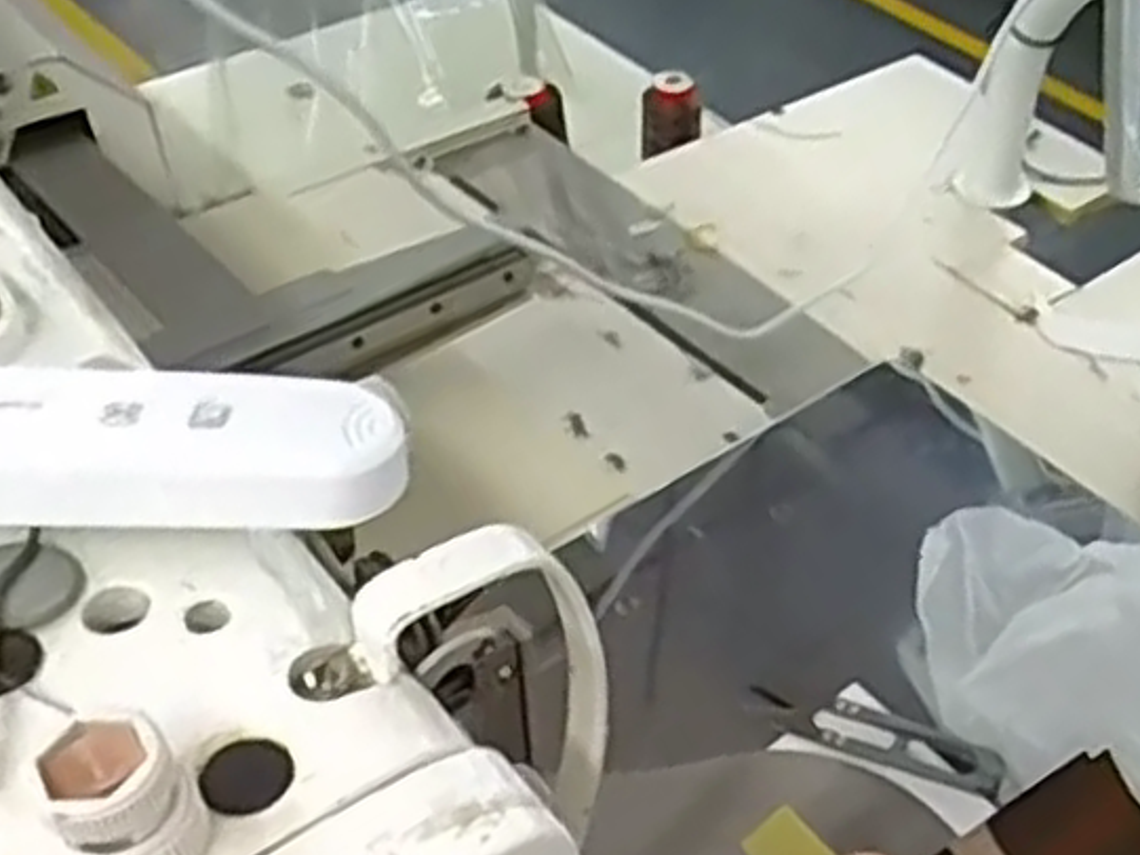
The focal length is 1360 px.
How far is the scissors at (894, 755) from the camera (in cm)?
51.5
